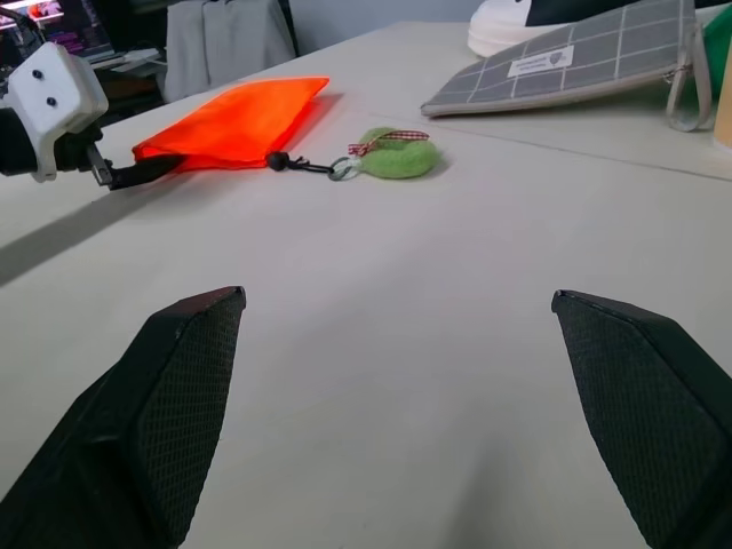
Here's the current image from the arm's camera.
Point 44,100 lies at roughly twenty-nine centimetres from the camera.
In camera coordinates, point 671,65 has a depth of thirty-two centimetres.
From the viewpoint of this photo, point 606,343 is eight centimetres away.
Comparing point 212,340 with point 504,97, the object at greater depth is point 504,97.
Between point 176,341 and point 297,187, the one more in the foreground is point 176,341.
